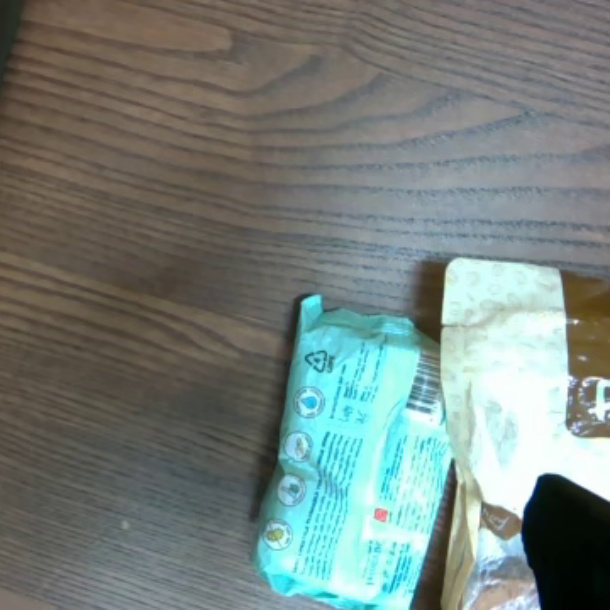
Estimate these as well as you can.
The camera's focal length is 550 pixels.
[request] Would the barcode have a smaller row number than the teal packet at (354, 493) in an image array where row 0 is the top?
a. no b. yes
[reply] b. yes
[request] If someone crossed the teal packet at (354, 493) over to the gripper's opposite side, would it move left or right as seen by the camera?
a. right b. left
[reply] b. left
